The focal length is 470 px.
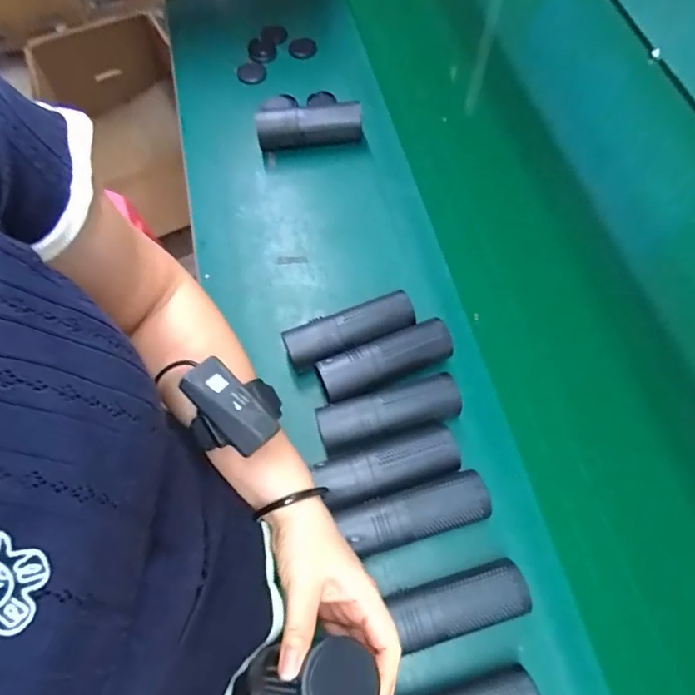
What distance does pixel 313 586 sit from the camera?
0.31 metres

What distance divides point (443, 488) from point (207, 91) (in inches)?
31.28

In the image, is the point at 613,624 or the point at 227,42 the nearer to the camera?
the point at 613,624

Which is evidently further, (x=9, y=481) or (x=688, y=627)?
(x=688, y=627)

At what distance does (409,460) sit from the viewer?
49.5cm

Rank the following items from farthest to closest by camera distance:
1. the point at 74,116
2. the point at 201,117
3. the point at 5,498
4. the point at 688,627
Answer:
the point at 201,117, the point at 688,627, the point at 74,116, the point at 5,498

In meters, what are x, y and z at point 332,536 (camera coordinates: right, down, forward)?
(-0.011, 0.139, 0.332)

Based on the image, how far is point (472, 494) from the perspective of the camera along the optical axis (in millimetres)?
482

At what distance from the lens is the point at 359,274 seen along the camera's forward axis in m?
0.67

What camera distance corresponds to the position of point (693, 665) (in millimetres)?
534

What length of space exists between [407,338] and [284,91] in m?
0.54

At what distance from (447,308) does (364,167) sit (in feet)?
0.99

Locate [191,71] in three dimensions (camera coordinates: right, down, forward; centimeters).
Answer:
(-28.5, -49.6, 89.5)

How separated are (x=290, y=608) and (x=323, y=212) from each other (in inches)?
22.22

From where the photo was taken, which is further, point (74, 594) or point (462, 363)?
point (462, 363)

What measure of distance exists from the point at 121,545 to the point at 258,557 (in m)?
0.24

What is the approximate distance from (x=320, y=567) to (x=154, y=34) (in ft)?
6.17

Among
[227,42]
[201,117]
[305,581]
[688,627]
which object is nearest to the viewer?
[305,581]

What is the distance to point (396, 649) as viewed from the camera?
0.986ft

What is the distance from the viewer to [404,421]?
1.721ft

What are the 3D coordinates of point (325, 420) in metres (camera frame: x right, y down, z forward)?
(-0.026, 0.084, 0.523)

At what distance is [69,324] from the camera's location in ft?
0.62

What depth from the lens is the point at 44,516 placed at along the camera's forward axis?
162 millimetres
